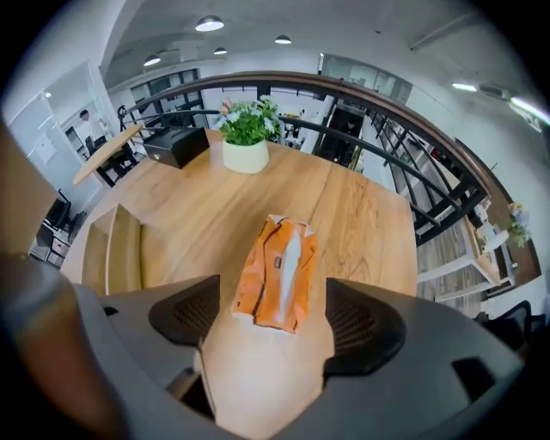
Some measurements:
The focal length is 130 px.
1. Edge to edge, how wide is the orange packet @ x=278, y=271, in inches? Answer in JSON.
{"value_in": 3.6}
